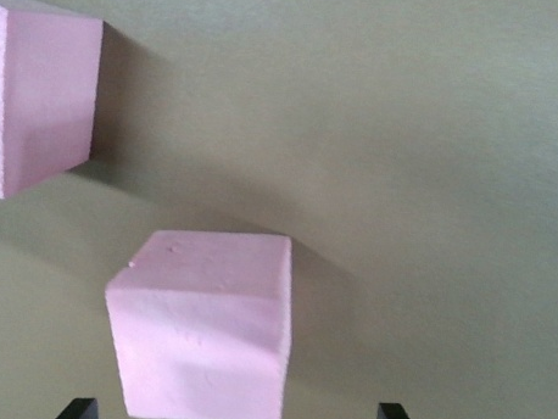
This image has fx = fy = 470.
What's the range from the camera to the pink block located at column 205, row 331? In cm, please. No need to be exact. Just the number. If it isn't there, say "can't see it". 17
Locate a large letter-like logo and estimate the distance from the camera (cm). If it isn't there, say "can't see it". can't see it
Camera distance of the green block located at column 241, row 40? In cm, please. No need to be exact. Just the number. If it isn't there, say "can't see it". can't see it
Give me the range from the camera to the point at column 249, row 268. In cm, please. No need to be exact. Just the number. 18
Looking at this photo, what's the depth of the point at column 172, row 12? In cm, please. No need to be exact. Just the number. 19
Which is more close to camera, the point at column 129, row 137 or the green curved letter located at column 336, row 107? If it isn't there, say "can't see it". can't see it
